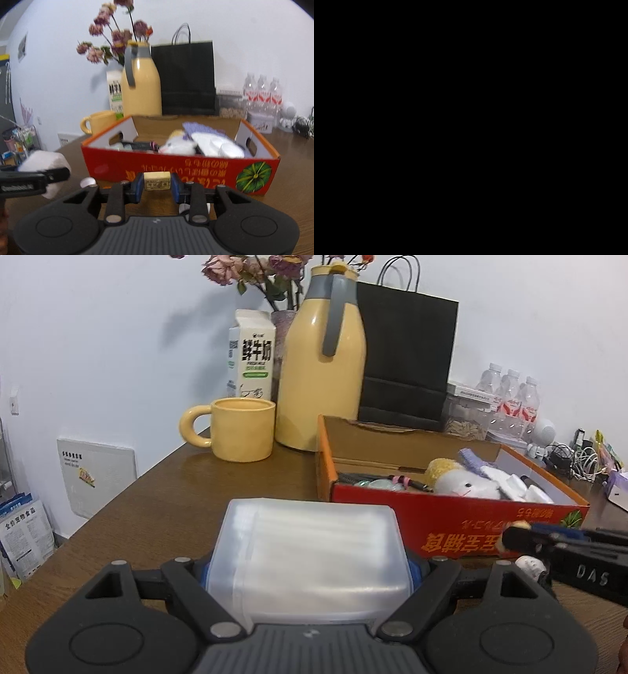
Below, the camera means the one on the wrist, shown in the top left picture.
<question>Report the depth value at the small cream rectangular block at pixel <156, 181>.
Options: 89mm | 133mm | 199mm</question>
<answer>133mm</answer>
<question>What's the depth of the point at <205, 101> in this frame?
Options: 901mm | 501mm | 155mm | 279mm</question>
<answer>501mm</answer>
<question>Work out which of the point at <173, 49> and the point at <57, 108> is closer to the camera.
Options: the point at <57, 108> | the point at <173, 49></question>
<answer>the point at <173, 49></answer>
<question>Q: distance between the small cream rectangular block at pixel <156, 181> and the point at <205, 101>?
Options: 449mm | 705mm</question>
<answer>449mm</answer>
<question>From the camera, how far is the point at <63, 191>?
Options: 645mm | 1110mm | 374mm | 217mm</question>
<answer>217mm</answer>
<question>Give the depth of the point at <180, 55> relative to the camera.
Options: 478mm | 335mm | 975mm | 683mm</question>
<answer>478mm</answer>
<question>Work out how far the point at <42, 177> is from the camera's viewpoint.
Options: 149mm | 103mm | 216mm</question>
<answer>103mm</answer>
